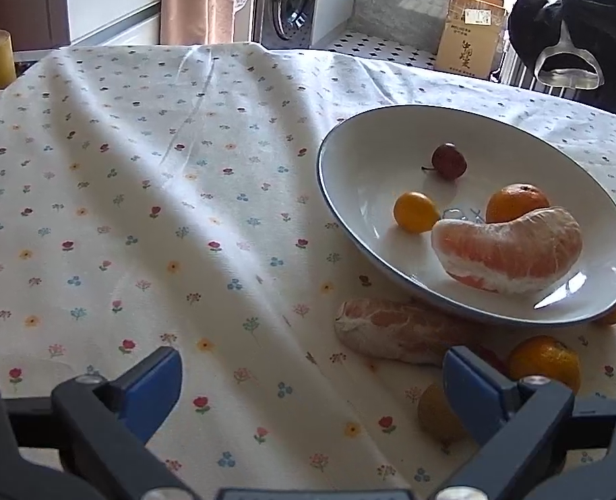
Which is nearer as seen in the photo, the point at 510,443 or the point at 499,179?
the point at 510,443

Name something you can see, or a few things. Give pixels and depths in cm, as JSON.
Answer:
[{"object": "pomelo wedge", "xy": [387, 328], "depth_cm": 22.2}]

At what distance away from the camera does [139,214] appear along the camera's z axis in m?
0.277

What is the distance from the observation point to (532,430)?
7.6 centimetres

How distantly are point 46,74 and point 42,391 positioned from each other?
0.326 metres

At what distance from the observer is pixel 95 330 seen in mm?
222

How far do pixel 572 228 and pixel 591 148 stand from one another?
0.767 feet

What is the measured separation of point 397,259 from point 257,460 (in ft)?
0.445

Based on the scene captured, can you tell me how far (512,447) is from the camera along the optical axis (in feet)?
0.234

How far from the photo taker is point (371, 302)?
0.786ft

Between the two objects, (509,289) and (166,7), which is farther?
(166,7)

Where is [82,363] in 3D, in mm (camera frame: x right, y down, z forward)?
(-102, 52, 208)

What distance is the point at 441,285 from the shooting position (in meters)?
0.267

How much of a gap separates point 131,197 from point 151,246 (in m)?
0.040

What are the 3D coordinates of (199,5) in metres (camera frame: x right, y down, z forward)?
(-0.268, -0.597, 1.108)

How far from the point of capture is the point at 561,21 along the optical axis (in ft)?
3.398

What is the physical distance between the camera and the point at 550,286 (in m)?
0.266

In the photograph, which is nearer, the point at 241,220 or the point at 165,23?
the point at 241,220
